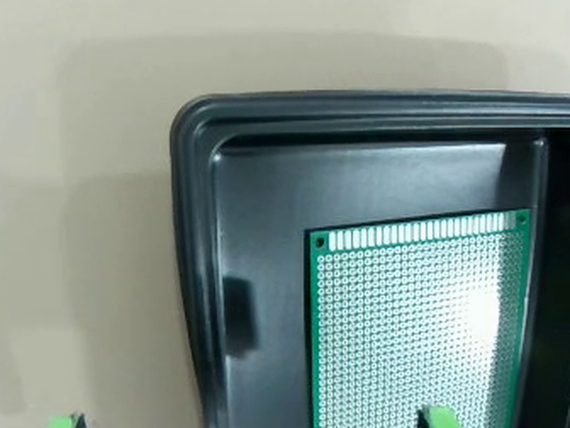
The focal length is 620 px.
<question>Can you tell me which is farther away, the point at [453, 304] or the ESD tray at pixel [194, 260]?</question>
<answer>the point at [453, 304]</answer>
<question>In this picture, how far from the camera is the point at [190, 129]?</question>
<answer>13.2 centimeters</answer>
<question>distance camera the point at [480, 4]</question>
<answer>18.3 centimeters</answer>
<question>Depth ordering question: the point at [358, 362] in front of the point at [248, 145] relative to the camera? Yes or no?</question>
<answer>no</answer>
<question>Range to the point at [501, 185]?</question>
<answer>19.5 centimeters</answer>
<question>Work out how far the point at [519, 112] is from the camera's viewpoint.</question>
<answer>15.7 centimeters</answer>
<question>Say how far the point at [480, 4] is from the ESD tray at pixel [194, 260].</question>
<answer>12.3 centimeters</answer>
<question>How far is the point at [358, 362] from the point at [501, 185]?</question>
<answer>7.4 centimeters</answer>
